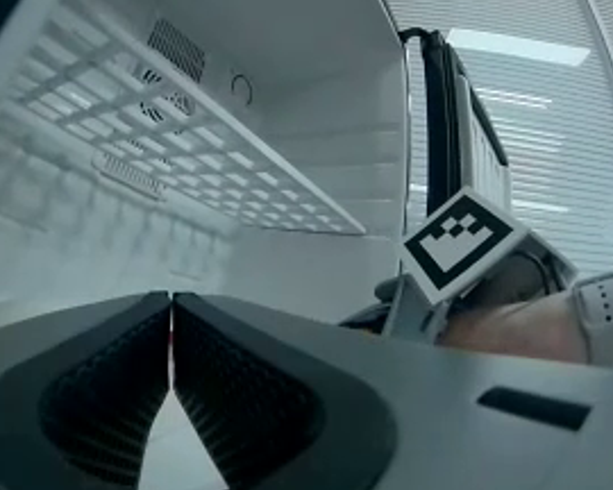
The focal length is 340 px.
At what distance from the camera does pixel 82,139 appear in cm?
approx. 22.8 cm

Pixel 14,184 or pixel 294,123: which one is nearer the camera?
pixel 14,184

How far is pixel 82,139 to pixel 253,264 in cm?
approx. 26.1 cm

Is pixel 253,264 more than 80 cm from where the picture was taken? Return a boolean.
false

Which one's nearer, pixel 144,137 or pixel 348,66?
pixel 144,137

Give the depth of pixel 160,78 relative to the camera. I need it in cm.
approx. 13.9 cm

Could you tell me how far apart pixel 14,184 and pixel 160,78 really are in cm?
approx. 17.5 cm

